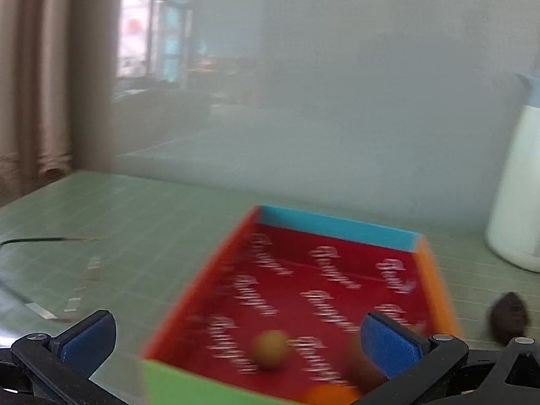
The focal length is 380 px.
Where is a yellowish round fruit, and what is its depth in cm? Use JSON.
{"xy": [270, 347], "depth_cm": 23.1}
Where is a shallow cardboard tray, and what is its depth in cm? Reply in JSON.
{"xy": [295, 224], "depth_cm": 36.4}
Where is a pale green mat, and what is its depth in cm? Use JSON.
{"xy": [150, 224], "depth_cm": 44.0}
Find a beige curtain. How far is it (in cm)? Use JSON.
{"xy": [24, 43], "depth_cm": 53.3}
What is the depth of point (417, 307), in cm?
28.9
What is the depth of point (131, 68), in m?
0.595
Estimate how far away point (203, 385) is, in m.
0.153
